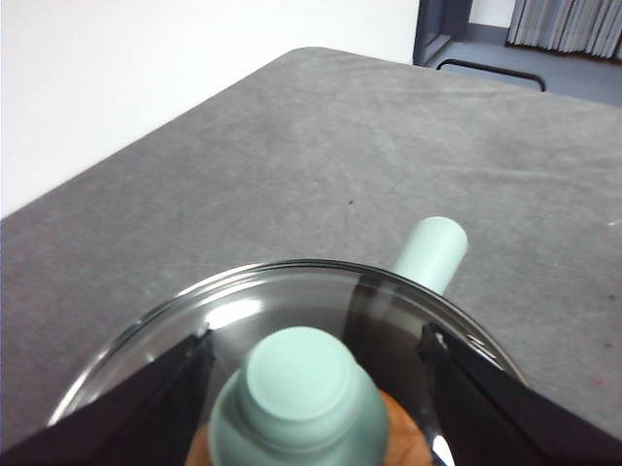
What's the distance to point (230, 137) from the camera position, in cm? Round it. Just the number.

55

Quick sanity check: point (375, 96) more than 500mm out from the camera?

Yes.

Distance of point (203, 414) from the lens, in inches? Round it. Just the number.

6

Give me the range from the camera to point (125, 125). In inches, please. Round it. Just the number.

21

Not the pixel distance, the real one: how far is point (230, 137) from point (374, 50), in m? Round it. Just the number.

0.67

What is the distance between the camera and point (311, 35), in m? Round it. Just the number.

0.81

